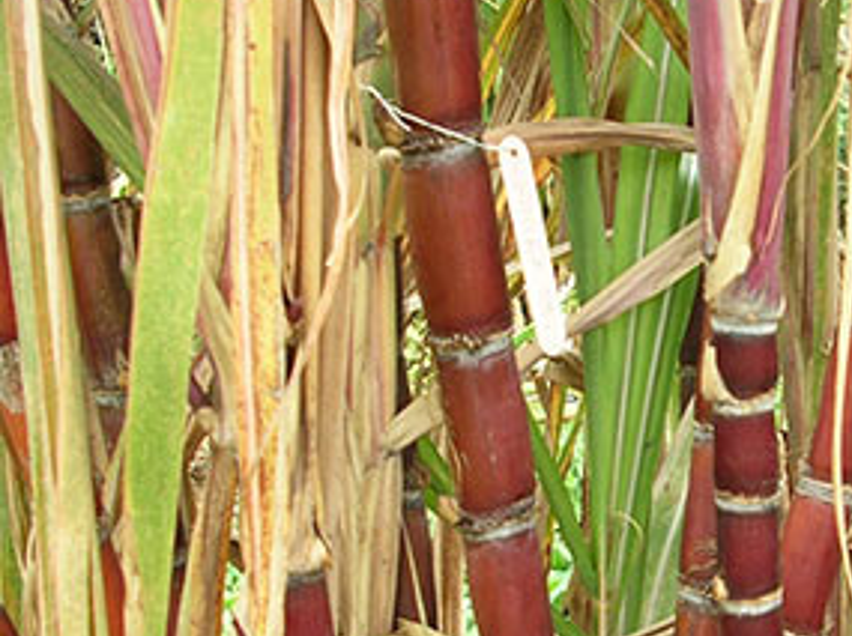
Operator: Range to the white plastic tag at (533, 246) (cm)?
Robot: 135.2 cm.
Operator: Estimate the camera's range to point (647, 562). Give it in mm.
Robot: 1883 mm.
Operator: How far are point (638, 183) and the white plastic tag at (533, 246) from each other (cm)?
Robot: 41.7 cm.
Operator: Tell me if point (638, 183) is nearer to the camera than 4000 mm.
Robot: Yes.
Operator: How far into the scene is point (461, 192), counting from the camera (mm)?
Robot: 1463 mm.
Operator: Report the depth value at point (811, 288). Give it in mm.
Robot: 1799 mm.
